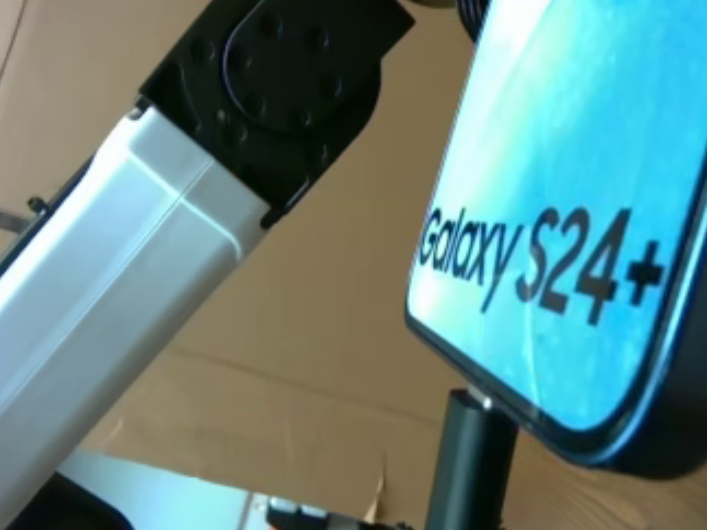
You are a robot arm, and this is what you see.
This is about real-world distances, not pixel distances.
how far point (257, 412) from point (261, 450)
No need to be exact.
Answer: Roughly 0.05 metres in a straight line.
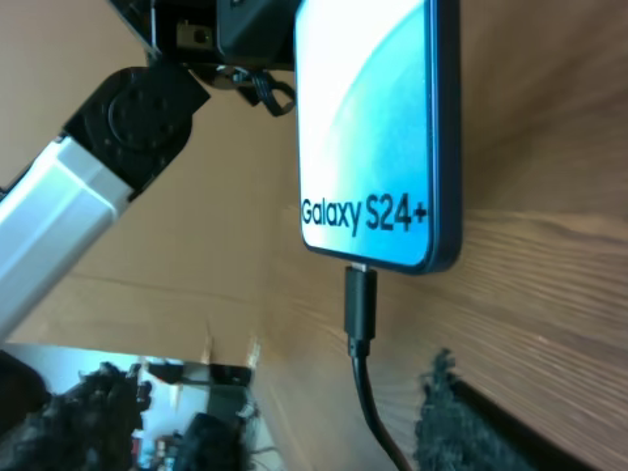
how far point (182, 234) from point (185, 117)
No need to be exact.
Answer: Roughly 0.67 metres in a straight line.
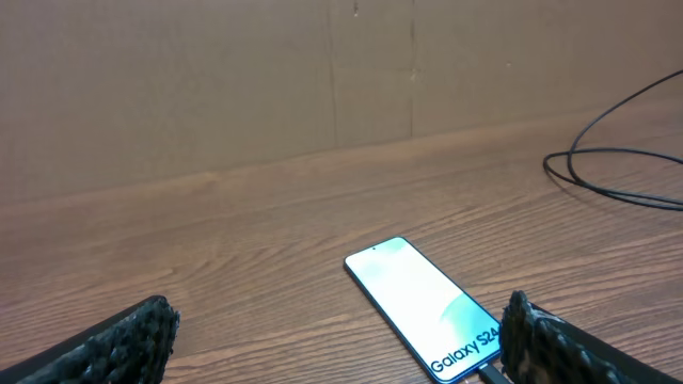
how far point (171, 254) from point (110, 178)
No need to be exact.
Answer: Roughly 0.26 metres in a straight line.
